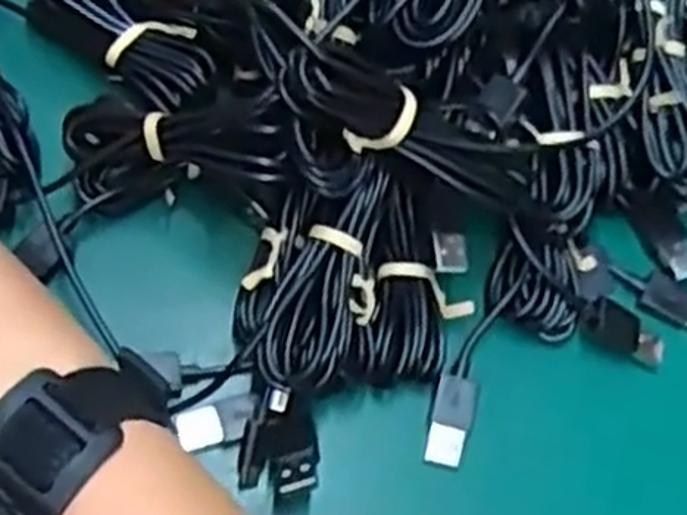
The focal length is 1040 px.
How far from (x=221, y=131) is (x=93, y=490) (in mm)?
125

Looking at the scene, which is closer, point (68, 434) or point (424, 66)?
point (68, 434)

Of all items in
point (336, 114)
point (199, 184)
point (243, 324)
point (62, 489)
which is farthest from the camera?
point (199, 184)

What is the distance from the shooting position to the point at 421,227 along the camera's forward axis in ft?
1.244

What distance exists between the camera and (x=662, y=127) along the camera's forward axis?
0.387 meters

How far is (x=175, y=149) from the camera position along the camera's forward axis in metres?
0.346

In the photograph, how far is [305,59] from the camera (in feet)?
0.998

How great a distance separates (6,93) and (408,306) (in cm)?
16.6

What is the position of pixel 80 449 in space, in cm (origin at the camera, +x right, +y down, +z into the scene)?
(-7.3, 5.3, 28.4)

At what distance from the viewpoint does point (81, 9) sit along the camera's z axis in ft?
1.271

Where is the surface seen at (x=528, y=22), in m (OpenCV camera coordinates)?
(0.064, -0.082, 0.372)

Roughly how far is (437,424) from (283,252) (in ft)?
0.260

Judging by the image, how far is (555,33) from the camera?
0.386 m

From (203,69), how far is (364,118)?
0.302ft

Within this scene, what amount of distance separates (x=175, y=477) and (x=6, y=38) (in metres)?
0.206

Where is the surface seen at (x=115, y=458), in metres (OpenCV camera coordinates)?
(-0.063, 0.056, 0.286)

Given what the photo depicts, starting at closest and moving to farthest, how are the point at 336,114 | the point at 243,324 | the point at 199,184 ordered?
the point at 336,114 < the point at 243,324 < the point at 199,184

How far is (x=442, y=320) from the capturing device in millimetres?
377

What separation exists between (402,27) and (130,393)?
0.490ft

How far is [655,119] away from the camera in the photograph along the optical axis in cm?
38.7

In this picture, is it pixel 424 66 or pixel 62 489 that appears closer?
pixel 62 489

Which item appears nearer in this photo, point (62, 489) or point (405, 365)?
point (62, 489)

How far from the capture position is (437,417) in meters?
0.366
